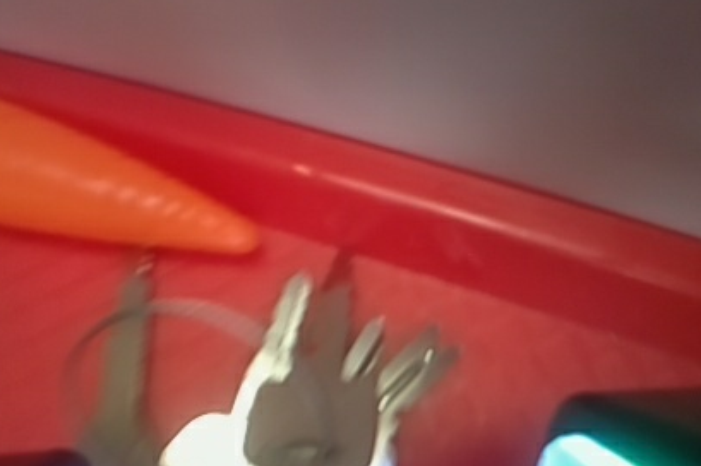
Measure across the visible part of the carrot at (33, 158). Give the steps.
Real size ≈ 2.5 cm
Opposite edges: (11, 227), (47, 118)
Apparent size = √((47 - 11)² + (227 - 118)²) = 115 px
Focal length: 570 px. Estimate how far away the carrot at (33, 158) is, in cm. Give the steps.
Distance = focal length · real size / apparent size = 570 · 2.5 / 115 = 12.4 cm
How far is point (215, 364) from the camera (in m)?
0.12
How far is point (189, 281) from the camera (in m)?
0.12
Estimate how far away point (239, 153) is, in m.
0.12
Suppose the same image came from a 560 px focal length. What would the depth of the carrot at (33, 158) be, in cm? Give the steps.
Distance = focal length · real size / apparent size = 560 · 2.5 / 115 = 12.2 cm
